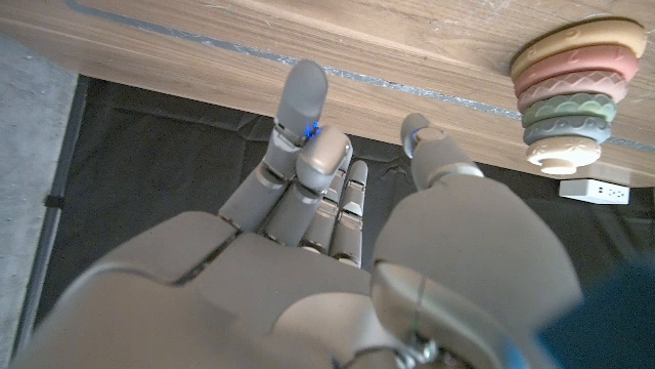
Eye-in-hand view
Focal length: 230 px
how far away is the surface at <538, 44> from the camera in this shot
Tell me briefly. Its depth is about 216 mm.
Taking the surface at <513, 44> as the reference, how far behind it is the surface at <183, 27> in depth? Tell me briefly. It's 59 mm farther away.
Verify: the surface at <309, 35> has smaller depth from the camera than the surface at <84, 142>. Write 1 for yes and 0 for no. 1
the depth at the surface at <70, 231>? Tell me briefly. Estimated at 498 mm.
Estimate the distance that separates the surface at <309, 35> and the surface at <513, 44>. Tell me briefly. Around 213 mm.
